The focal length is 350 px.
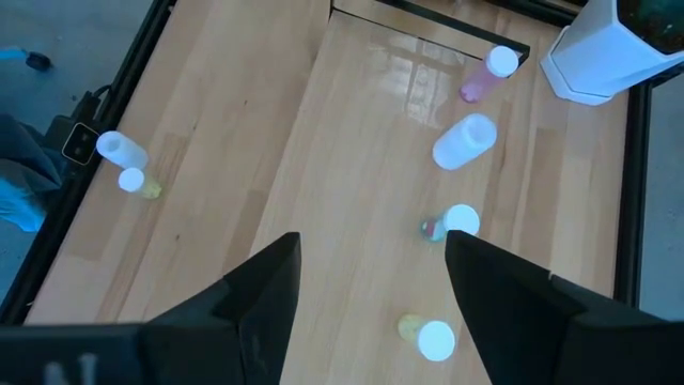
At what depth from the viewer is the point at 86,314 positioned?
1.309 feet

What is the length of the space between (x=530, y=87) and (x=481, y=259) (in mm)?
557

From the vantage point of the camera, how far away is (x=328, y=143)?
0.325 m

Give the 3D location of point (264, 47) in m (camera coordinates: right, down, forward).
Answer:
(-0.111, -0.208, 0.500)

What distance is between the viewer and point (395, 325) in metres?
0.298

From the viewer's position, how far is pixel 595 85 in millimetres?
492

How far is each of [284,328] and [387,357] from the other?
0.234m

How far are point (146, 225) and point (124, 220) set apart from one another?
0.028m

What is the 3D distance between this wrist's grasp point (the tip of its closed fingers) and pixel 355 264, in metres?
0.200

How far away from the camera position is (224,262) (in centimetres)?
42.9

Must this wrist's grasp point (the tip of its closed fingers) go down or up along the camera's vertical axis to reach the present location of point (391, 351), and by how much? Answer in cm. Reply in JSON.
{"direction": "down", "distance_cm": 11.7}

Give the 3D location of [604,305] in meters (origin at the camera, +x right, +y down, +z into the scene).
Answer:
(0.048, 0.021, 0.062)

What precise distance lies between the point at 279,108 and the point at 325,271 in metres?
0.269

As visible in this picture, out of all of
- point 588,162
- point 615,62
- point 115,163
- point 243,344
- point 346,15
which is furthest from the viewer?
point 588,162

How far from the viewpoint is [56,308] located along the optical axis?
39.7 cm

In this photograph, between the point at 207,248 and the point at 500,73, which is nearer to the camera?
the point at 500,73

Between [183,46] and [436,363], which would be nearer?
[436,363]

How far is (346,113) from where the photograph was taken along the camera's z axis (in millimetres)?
334

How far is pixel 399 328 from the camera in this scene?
11.61 inches

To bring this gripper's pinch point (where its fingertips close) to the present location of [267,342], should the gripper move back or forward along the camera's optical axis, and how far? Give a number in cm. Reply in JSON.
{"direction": "back", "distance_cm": 3.5}

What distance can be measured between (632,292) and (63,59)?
1759mm

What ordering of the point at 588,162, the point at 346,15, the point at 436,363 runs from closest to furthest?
the point at 436,363
the point at 346,15
the point at 588,162

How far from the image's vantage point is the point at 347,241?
0.308 metres

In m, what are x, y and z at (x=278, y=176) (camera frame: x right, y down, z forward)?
(-0.056, -0.013, 0.312)

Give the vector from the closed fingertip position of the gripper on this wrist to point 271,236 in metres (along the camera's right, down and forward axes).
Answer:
(-0.070, 0.021, 0.192)

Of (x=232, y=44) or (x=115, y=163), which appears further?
(x=232, y=44)

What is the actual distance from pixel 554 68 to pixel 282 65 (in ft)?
1.356
